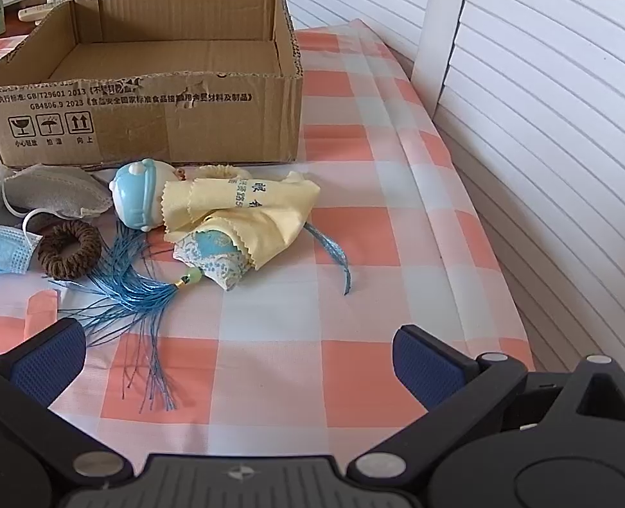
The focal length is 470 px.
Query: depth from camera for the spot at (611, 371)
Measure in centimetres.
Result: 8.1
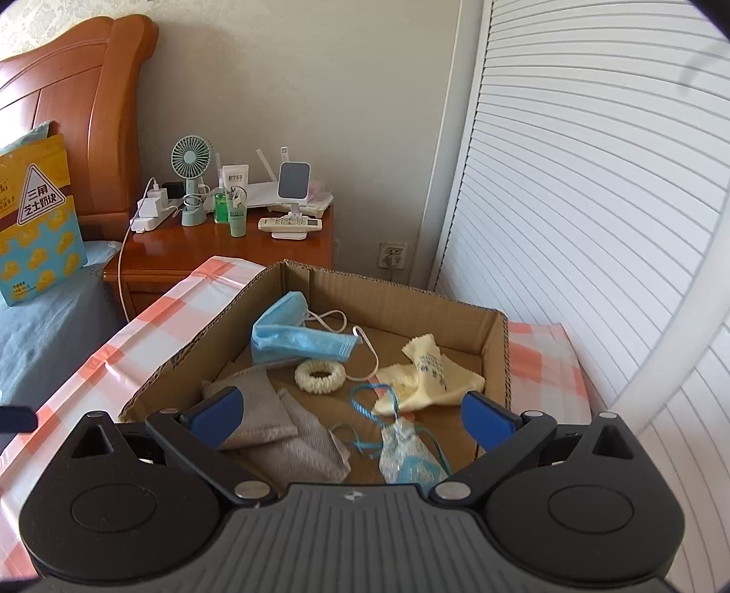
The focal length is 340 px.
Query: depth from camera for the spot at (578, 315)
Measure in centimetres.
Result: 40.6
